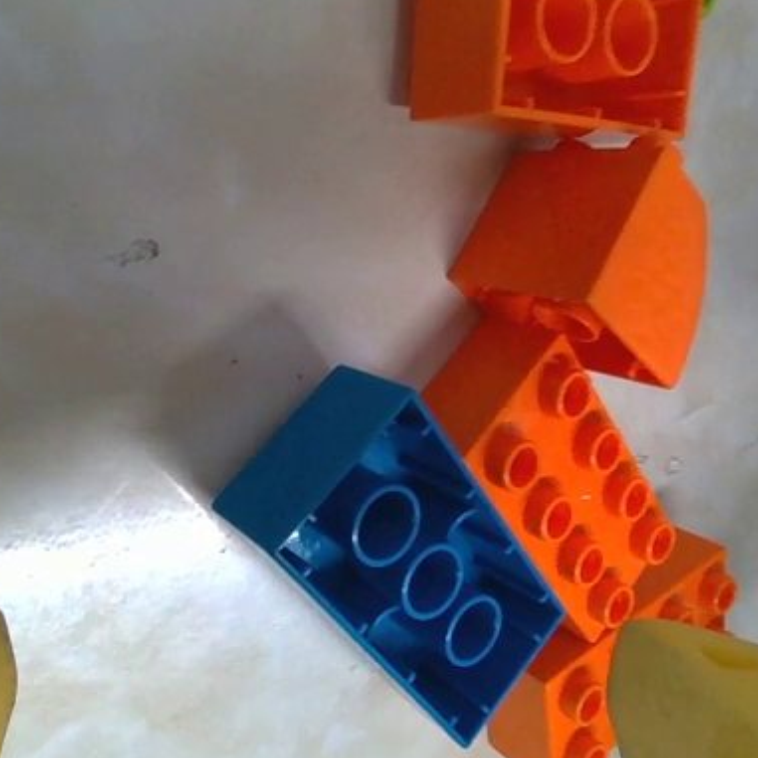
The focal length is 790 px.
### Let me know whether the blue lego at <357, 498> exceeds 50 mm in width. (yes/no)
No

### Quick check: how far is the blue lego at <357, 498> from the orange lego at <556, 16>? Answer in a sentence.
A straight line from the blue lego at <357, 498> to the orange lego at <556, 16> would be 80 mm long.

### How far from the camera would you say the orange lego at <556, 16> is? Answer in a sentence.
The orange lego at <556, 16> is at a depth of 120 mm.

